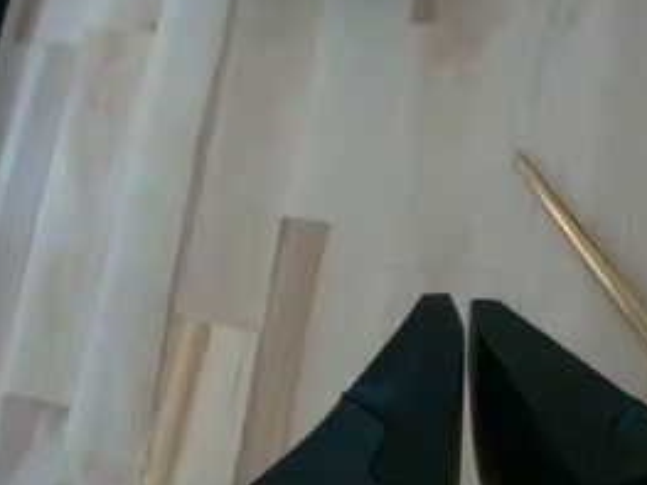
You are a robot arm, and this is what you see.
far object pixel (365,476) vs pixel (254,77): Pixel (254,77).
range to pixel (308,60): 372 mm.
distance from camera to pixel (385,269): 344 mm.
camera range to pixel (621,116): 318 mm.
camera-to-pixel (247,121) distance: 378 mm.
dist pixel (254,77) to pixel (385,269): 114 mm.
